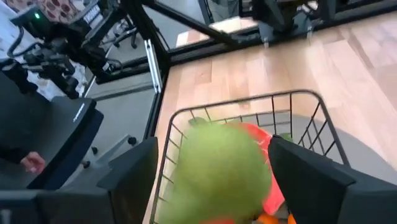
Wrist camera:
depth of the point at 354,33: 48.1cm
depth of the point at 332,214: 6.4cm
depth of the point at 152,96: 62.2cm
depth of the point at 390,154: 30.6cm
depth of the point at 62,173: 91.6cm
depth of the point at 166,67: 66.3cm
lens-to-point at 66,110 distance: 126.0cm
